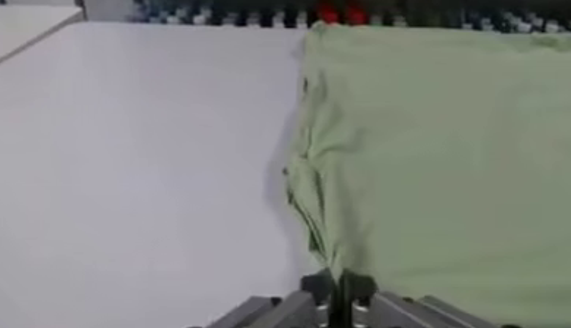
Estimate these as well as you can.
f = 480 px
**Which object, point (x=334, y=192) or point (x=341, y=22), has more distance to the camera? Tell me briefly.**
That would be point (x=341, y=22).

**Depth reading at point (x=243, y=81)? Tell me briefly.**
45.2cm.

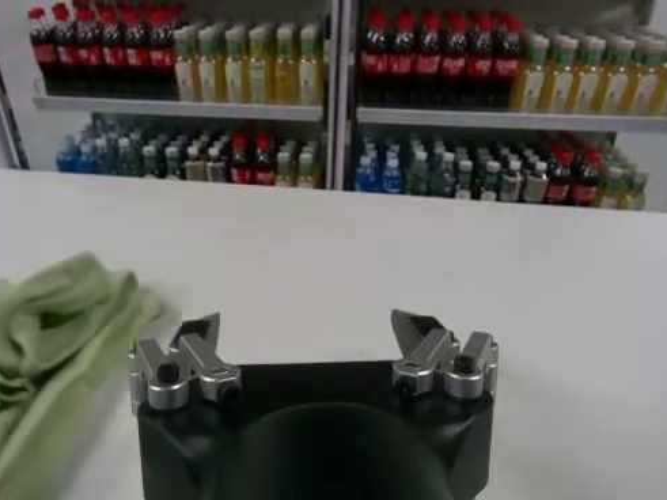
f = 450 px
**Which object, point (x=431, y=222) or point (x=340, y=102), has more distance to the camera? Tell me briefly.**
That would be point (x=340, y=102).

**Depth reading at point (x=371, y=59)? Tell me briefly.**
123.1cm.

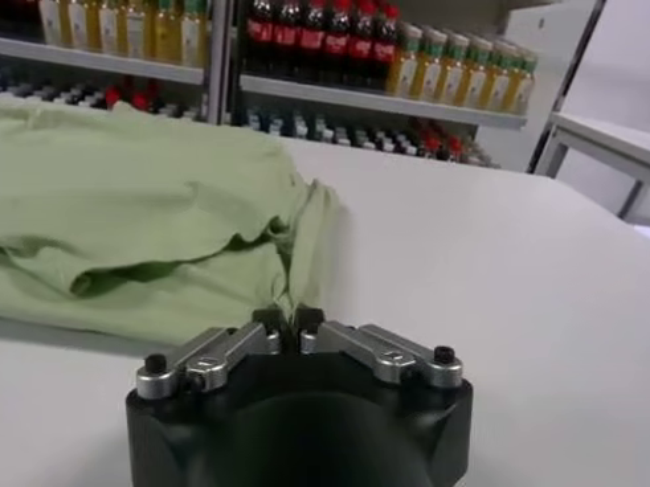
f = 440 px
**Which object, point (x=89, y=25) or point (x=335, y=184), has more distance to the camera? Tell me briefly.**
That would be point (x=89, y=25).

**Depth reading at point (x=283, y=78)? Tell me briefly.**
123.4cm.

